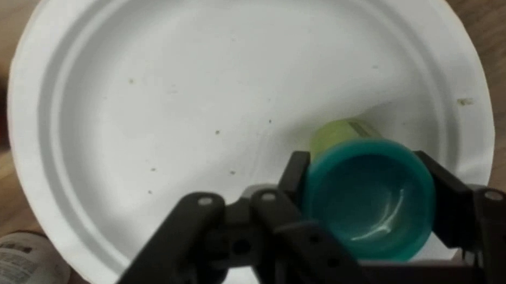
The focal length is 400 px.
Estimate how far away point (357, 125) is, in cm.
17.9
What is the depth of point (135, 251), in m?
0.215
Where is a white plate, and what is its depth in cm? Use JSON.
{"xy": [181, 57], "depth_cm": 18.0}
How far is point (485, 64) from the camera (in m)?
0.179
